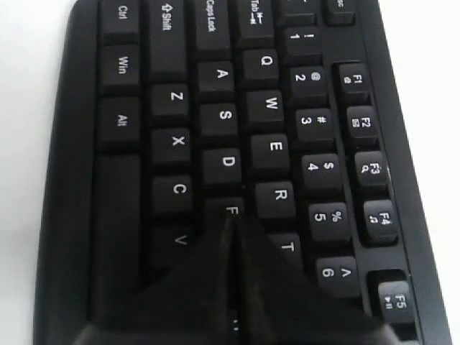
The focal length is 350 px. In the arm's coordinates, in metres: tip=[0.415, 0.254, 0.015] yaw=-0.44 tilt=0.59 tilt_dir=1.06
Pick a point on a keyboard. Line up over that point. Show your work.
Keyboard: pixel (203, 111)
Going straight down, the gripper lands at: (232, 256)
Gap right in the image ≈ -0.012 m
Gap up in the image ≈ 0.055 m
Image right, in the arm's axes = (cos(yaw), sin(yaw)) = (cos(-0.44), sin(-0.44)) = (0.905, -0.426)
Image up, in the arm's axes = (-sin(yaw), cos(yaw)) = (0.426, 0.905)
Move = gap right × image right + gap up × image up = -0.012 × (0.905, -0.426) + 0.055 × (0.426, 0.905) = (0.013, 0.055) m
Goal = tip + move = (0.415, 0.254) + (0.013, 0.055) = (0.428, 0.309) m
Distance to move = √(0.013² + 0.055²) = 0.057 m
Lined up already (within 0.02 m)? 0.057 ≥ 0.02, so no
